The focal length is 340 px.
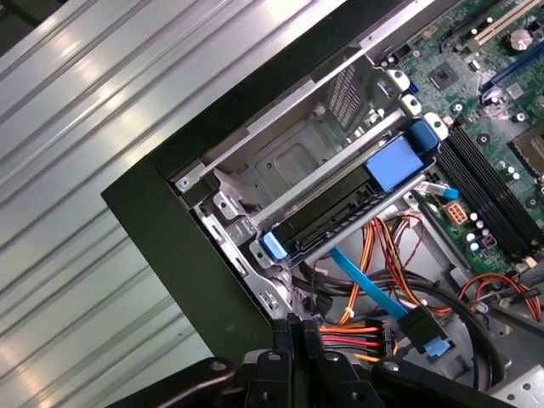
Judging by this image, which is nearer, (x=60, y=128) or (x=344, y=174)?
(x=344, y=174)

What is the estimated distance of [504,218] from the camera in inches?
12.40

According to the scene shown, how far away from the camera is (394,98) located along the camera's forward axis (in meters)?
0.200

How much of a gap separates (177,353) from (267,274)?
22.7 centimetres

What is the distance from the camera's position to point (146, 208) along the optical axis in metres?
0.185

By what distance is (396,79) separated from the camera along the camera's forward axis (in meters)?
0.189

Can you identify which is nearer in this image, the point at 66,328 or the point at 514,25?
the point at 514,25

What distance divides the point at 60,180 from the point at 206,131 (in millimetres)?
282

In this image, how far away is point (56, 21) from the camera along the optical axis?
37.5 centimetres

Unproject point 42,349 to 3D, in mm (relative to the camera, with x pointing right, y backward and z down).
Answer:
(-260, -376, 160)

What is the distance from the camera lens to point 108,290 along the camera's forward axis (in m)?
0.371

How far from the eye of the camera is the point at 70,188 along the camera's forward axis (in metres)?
0.376

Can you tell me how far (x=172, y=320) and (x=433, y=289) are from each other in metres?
0.263

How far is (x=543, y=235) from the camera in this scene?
0.310 m

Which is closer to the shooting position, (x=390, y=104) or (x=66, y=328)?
(x=390, y=104)

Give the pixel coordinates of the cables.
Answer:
(357, 334)

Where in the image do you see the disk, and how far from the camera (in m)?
(327, 217), 0.197 m

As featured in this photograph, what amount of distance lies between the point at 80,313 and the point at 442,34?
480 millimetres

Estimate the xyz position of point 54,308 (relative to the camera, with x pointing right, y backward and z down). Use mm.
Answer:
(-245, -375, 113)
